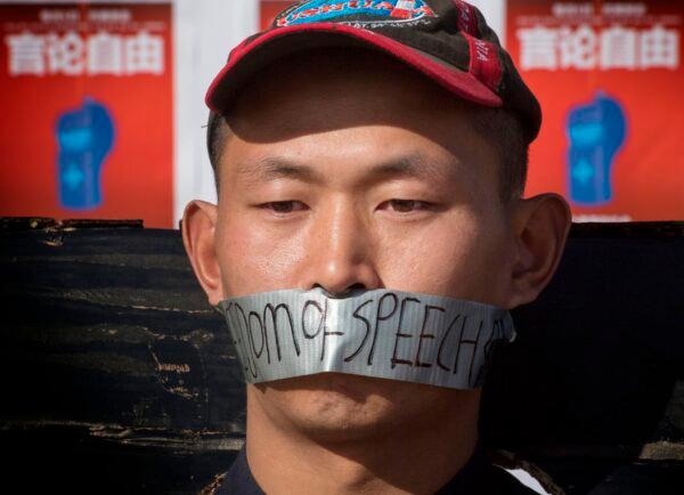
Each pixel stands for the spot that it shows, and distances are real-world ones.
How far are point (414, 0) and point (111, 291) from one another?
1401mm

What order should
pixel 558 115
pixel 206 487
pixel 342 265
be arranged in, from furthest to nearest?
pixel 558 115, pixel 206 487, pixel 342 265

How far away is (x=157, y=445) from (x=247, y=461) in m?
0.73

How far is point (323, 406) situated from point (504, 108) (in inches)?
28.9

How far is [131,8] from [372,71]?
13.3 ft

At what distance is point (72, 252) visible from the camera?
16.0ft

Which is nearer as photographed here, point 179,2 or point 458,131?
point 458,131

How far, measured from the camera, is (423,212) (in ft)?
11.8

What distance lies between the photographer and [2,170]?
24.8ft

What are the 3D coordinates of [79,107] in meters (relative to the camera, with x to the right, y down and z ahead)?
(-1.00, -0.53, 7.66)

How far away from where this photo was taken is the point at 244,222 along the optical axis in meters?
3.76

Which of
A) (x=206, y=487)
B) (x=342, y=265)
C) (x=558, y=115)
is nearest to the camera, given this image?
(x=342, y=265)

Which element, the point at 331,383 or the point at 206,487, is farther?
the point at 206,487

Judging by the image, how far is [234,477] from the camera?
4070mm

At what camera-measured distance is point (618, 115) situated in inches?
295

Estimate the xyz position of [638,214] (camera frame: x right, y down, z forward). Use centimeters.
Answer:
(110, -12, 743)

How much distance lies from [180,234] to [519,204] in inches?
44.9

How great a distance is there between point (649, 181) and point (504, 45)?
737 millimetres

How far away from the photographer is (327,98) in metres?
3.64

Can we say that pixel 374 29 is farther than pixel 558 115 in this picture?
No

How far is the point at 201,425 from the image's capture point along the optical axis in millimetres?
4770

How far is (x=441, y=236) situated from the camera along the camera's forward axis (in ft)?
11.8

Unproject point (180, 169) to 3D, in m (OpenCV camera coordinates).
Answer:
(-0.61, -0.29, 7.54)
